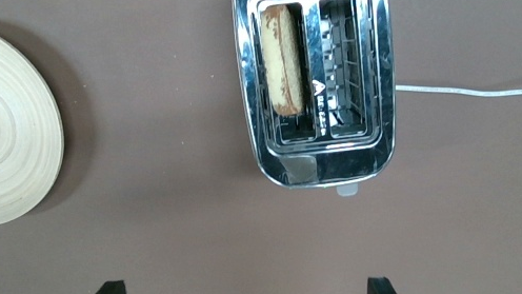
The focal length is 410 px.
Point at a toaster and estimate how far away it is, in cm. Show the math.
Position in the image: (315, 62)
Edges: (239, 70), (393, 55)
Span in pixels = sqrt((393 - 239)^2 + (70 - 55)^2) = 155 px
Physical span: about 15.6 cm
Distance from the camera = focal length * physical span / span in pixels = 410 * 15.6 / 155 = 41.3 cm
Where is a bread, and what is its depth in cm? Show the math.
Position in the image: (284, 59)
Edges: (272, 6), (289, 116)
Span in pixels = sqrt((289 - 272)^2 + (116 - 6)^2) = 111 px
Physical span: about 10.9 cm
Distance from the camera = focal length * physical span / span in pixels = 410 * 10.9 / 111 = 40.3 cm
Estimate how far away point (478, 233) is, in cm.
63.6
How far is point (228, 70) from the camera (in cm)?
58.9
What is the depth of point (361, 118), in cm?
43.8
